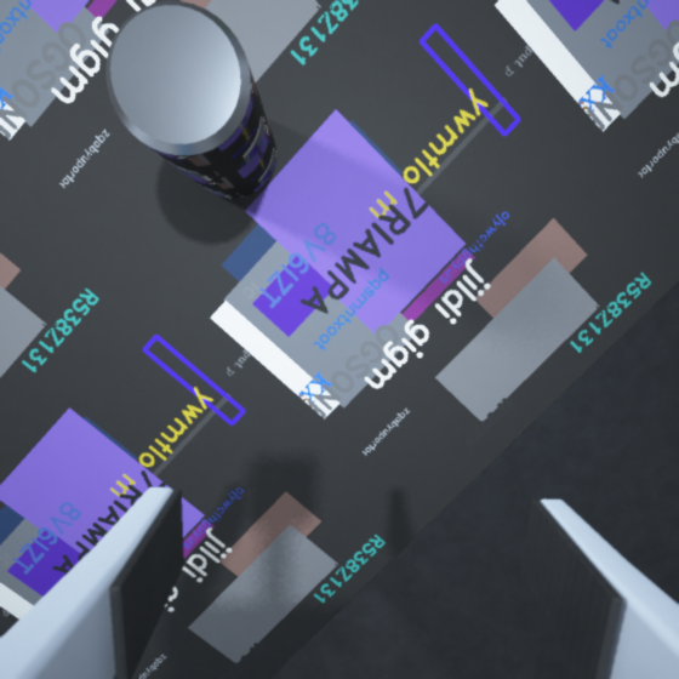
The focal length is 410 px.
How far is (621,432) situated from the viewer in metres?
1.288

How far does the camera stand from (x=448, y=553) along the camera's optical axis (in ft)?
4.356

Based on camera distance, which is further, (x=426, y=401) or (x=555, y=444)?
(x=555, y=444)

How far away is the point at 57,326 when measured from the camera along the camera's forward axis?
1.058 feet

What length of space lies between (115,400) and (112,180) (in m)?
0.170

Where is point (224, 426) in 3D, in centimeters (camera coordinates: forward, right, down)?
(34.1, -9.4, 7.1)

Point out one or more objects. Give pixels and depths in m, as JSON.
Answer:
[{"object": "can", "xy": [192, 97], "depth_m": 0.190}]

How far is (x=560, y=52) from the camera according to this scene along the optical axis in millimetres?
308

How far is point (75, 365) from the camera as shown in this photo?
1.076 feet

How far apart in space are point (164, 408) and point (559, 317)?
331 millimetres

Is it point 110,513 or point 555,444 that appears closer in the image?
point 110,513

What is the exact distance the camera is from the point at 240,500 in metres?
0.352

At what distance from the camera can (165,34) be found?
18.5 centimetres

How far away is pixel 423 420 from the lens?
0.348m

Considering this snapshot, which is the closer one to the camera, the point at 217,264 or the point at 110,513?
the point at 217,264

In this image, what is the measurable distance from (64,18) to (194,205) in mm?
150

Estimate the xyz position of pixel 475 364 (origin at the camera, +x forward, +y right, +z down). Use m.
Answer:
(0.343, 0.113, 0.021)

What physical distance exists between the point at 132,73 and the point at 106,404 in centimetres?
24.6
